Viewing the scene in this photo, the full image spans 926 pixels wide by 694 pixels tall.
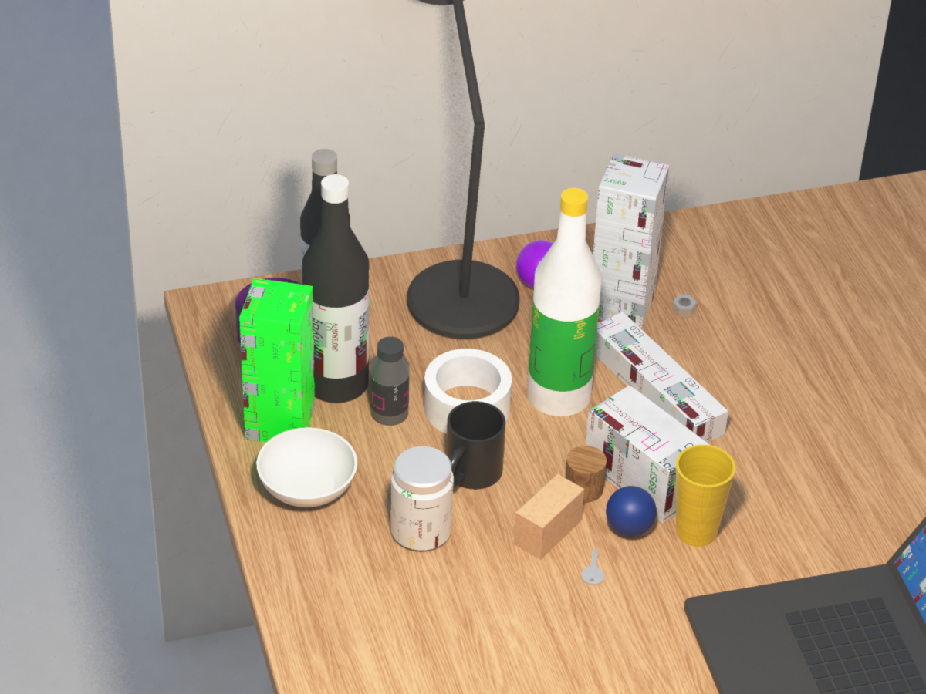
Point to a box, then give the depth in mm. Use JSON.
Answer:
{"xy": [640, 446], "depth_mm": 2617}

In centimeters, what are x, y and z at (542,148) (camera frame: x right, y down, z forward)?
(10.9, -27.2, 322.1)

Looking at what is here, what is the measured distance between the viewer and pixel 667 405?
2.75 metres

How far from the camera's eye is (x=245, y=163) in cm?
309.6

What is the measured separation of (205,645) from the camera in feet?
12.08

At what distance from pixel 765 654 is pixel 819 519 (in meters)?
0.23

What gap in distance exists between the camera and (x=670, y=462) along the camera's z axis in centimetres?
260.0

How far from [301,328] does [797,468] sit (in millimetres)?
598

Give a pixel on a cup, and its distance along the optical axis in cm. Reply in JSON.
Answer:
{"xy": [701, 492], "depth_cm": 255.1}

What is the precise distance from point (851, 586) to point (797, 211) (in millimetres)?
662

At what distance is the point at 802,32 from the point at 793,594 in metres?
0.96

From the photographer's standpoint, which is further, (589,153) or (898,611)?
(589,153)

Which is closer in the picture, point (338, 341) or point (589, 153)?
point (338, 341)

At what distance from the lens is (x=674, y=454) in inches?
102.71

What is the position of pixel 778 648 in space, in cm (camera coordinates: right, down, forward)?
(33.6, 32.0, 250.1)

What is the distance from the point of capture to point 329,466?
2687 mm

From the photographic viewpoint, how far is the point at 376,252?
10.708 feet

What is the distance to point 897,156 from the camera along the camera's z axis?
4121 mm

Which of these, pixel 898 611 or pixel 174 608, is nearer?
pixel 898 611
